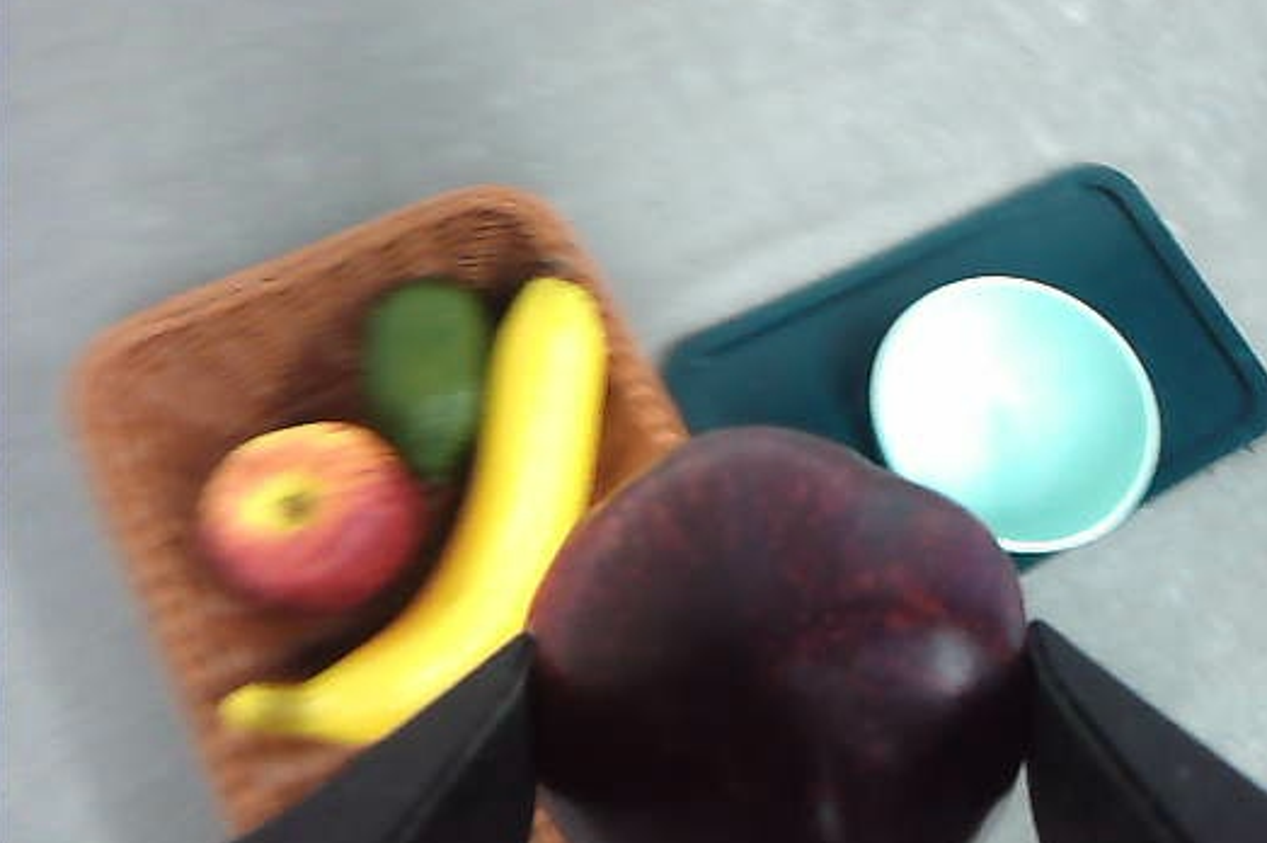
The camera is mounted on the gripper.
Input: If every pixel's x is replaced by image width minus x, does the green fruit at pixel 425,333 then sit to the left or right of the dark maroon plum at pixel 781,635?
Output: Right
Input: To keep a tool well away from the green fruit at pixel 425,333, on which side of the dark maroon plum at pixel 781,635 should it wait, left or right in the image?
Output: Right
